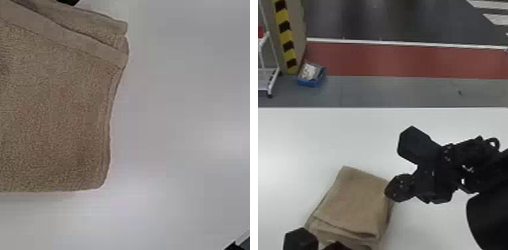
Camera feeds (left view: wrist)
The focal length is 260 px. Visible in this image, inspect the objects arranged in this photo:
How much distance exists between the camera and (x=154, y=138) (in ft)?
1.318

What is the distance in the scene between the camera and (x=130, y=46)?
0.348 meters

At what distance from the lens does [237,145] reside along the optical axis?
21.83 inches

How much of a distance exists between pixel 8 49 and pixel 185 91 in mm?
297

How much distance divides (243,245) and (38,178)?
110.37 inches

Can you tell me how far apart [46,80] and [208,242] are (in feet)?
1.561

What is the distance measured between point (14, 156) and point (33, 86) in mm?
69

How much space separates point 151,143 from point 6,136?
0.233m

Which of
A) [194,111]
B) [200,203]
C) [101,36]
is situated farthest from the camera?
[200,203]

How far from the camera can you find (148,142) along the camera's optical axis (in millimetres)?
396

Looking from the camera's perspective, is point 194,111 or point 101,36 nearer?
point 101,36

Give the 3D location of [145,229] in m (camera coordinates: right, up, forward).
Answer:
(0.032, -0.169, 0.421)

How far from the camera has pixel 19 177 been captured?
0.237m

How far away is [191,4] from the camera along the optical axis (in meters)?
0.411

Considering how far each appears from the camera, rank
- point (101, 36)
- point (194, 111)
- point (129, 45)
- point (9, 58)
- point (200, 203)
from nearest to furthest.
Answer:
1. point (9, 58)
2. point (101, 36)
3. point (129, 45)
4. point (194, 111)
5. point (200, 203)

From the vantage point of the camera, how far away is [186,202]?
479 millimetres

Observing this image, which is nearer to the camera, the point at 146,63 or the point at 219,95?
the point at 146,63

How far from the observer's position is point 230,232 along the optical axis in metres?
0.594

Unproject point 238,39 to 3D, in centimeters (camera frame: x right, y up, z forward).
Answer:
(20.0, 15.3, 50.1)

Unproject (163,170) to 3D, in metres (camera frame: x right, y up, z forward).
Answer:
(0.059, -0.073, 0.427)

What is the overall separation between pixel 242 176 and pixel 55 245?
43.0 centimetres

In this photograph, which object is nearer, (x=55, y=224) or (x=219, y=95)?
(x=55, y=224)

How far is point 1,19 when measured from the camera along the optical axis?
0.649 feet
